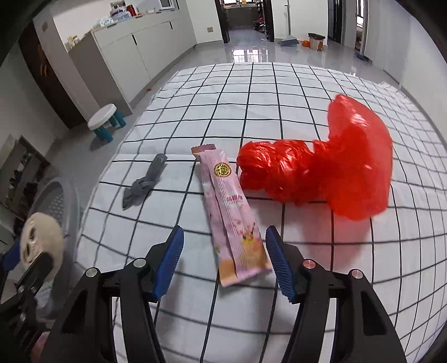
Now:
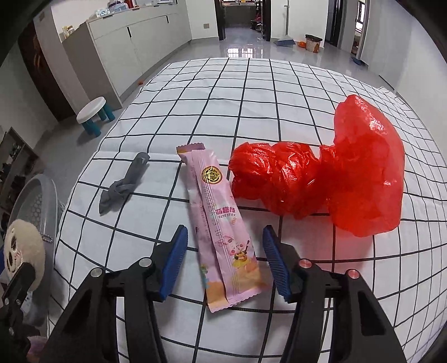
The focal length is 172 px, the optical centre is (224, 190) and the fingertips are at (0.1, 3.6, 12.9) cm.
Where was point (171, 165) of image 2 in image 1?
[187, 164]
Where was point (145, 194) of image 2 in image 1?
[164, 189]
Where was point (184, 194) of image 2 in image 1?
[199, 188]
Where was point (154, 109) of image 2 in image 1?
[167, 115]
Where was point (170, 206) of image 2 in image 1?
[187, 198]
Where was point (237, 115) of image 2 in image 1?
[243, 118]
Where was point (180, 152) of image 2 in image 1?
[194, 152]
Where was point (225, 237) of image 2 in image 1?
[234, 220]
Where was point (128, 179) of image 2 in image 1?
[149, 177]
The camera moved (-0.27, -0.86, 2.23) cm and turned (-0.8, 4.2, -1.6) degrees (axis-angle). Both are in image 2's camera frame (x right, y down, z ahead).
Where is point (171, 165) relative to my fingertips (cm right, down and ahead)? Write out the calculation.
Same point in image 1: (187, 164)
Lens distortion: small
With the camera's turn undone = (187, 164) rotated by (0.8, -4.2, 1.6) degrees = (174, 160)
Shift in y = 160 - 165 = -5 px, too small to triangulate
Estimated depth ≈ 16.0 cm
Right of the camera ≈ -5.1 cm
Down from the camera ≈ -2.4 cm
From the fingertips = (right, down, depth) - fingertips = (-5.1, -2.4, 16.0) - (0.1, 3.6, 12.9) = (-5.2, -6.0, 3.1) cm
Is that point where the fingertips would close? no
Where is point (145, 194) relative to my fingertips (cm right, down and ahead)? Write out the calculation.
Same point in image 1: (164, 189)
Lens distortion: small
With the camera's turn undone = (164, 189) rotated by (0.8, -4.2, 1.6) degrees = (150, 185)
Shift in y = 185 - 194 = -9 px, too small to triangulate
Estimated depth ≈ 14.7 cm
Right of the camera ≈ -7.3 cm
Down from the camera ≈ 0.4 cm
From the fingertips = (right, down, depth) - fingertips = (-7.3, 0.4, 14.7) - (0.1, 3.6, 12.9) = (-7.4, -3.2, 1.8) cm
Is that point where the fingertips would close? no
